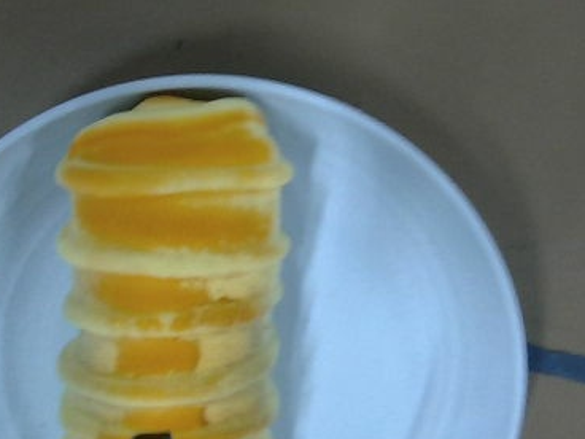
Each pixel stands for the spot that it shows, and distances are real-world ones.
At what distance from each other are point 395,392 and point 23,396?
0.406 ft

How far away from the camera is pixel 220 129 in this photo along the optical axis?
0.664 ft

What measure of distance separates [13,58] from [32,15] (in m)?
0.015

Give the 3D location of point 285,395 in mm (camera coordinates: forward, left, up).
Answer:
(256, 2, -60)

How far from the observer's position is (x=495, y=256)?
218mm

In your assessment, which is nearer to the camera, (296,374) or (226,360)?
(226,360)

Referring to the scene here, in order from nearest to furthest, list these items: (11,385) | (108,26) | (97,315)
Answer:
(97,315)
(108,26)
(11,385)

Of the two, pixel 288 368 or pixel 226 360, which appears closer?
pixel 226 360

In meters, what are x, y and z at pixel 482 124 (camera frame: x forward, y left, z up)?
(0.235, -0.062, 0.031)

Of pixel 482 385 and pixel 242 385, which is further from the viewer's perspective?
pixel 482 385

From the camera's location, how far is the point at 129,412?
8.23 inches

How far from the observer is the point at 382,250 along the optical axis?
240 mm

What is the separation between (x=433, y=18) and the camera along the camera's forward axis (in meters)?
0.227

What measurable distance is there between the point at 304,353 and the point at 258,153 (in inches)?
3.12

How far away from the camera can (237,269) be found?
8.06 inches

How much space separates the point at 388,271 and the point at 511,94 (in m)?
0.070

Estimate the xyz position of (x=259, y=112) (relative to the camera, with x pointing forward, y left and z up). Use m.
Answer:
(0.213, 0.009, 0.031)

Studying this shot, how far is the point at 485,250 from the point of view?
21.9 cm

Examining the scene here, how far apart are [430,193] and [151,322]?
0.293 feet

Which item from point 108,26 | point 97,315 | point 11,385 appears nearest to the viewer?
point 97,315

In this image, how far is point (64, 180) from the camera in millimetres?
203

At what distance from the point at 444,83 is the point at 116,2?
0.105 meters

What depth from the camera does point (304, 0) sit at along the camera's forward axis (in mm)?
226
